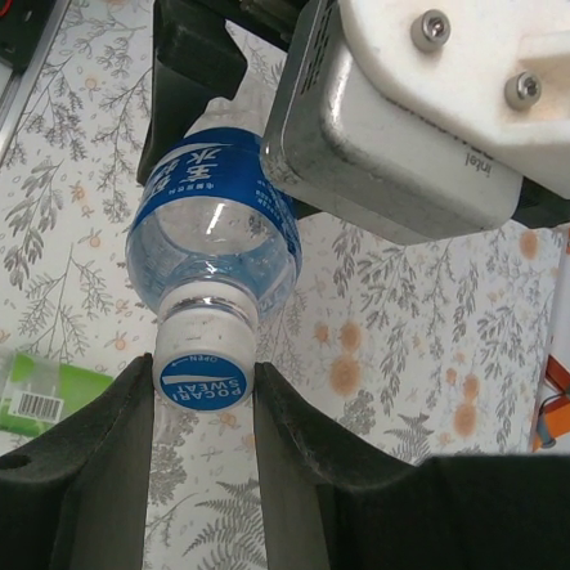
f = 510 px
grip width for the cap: 27 mm.
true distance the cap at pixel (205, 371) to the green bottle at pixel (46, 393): 243 mm.
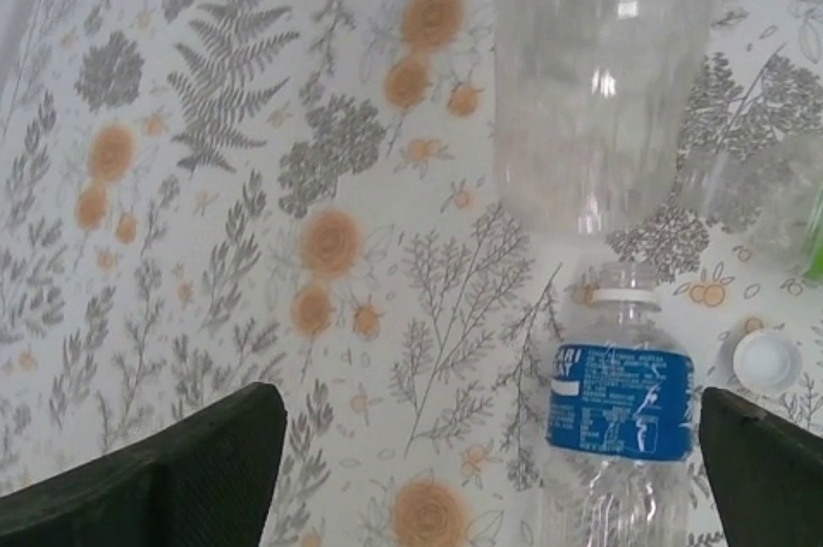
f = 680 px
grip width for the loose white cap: 30 mm.
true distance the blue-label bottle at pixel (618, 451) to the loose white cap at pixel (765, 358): 90 mm.
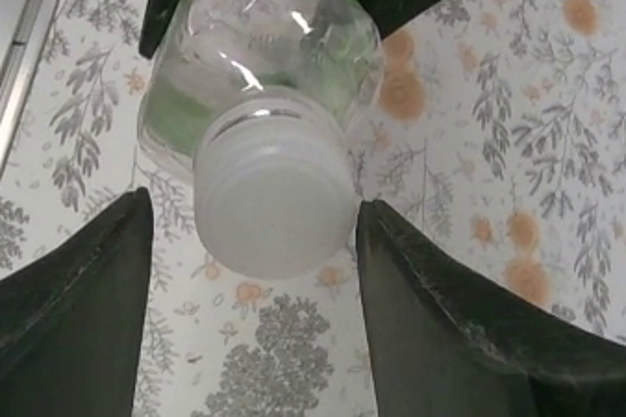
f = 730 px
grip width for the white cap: 33 mm.
